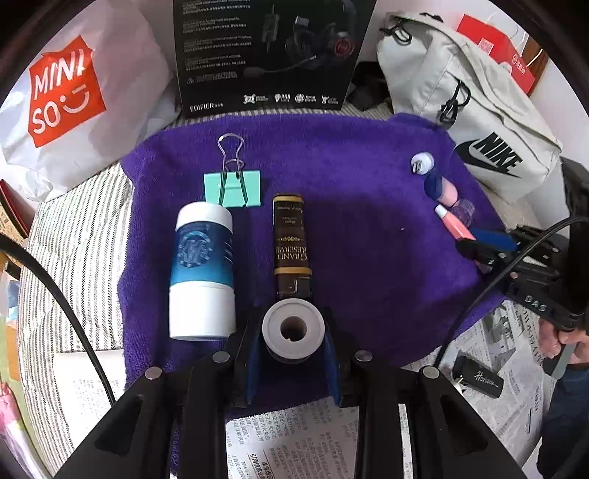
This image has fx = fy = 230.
How much distance separates the camera from the spot at (145, 264)? (Unit: inches)

4 inches.

What depth does the camera see the blue-and-white bottle located at (202, 265) at? (Unit: inches)

4 inches.

Which is the closer of the two, the dark brown tube located at (290, 243) or the purple towel located at (368, 221)?

The dark brown tube.

how much farther is the spot at (181, 170) compared to the white roll located at (293, 330)
(Unit: inches)

2 inches.

What's the range from the camera to the teal binder clip located at (231, 188)? (Unit: inches)

6 inches.

Camera-to-spot at (240, 67) range? (Unit: inches)

7 inches.

Estimate how far from the lens the spot at (261, 270) is. (Unit: inches)

6 inches.

20 inches: is the spot at (427, 151) farther than that from the camera? (yes/no)

No.

